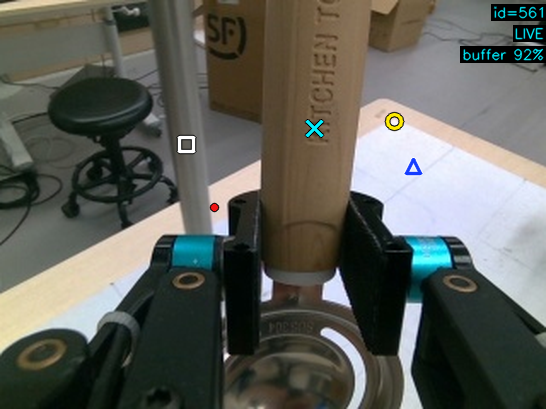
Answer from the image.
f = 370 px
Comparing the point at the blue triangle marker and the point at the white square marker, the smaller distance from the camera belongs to the point at the white square marker.
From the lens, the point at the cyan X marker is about 8.3 centimetres away.
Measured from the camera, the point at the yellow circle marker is 73.4 centimetres away.
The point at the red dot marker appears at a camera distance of 53.5 centimetres.
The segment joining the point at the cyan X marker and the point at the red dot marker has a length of 46.2 centimetres.
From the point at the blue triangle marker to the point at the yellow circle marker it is 14.8 centimetres.
